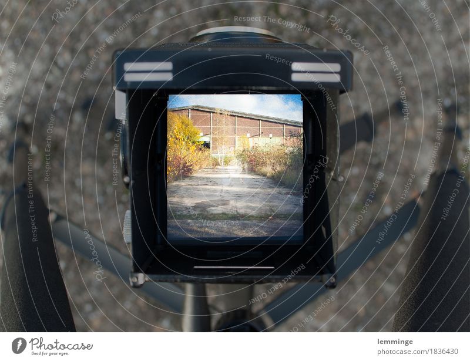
- d(the camera lens seen at 235,34, the spot at 14,243): 16.8 centimeters
- d(the spot at 197,252, the spot at 170,250): 1.4 centimeters
- the camera lens seen at 235,34 depth: 27.2 centimeters
- the spot at 161,128 z distance from camera: 28.4 centimeters
- lens-to-spot at 197,252 distance: 28.9 centimeters
- sensor-to-spot at 170,250 distance: 29.1 centimeters
- camera depth of the spot at 14,243: 31.9 centimeters
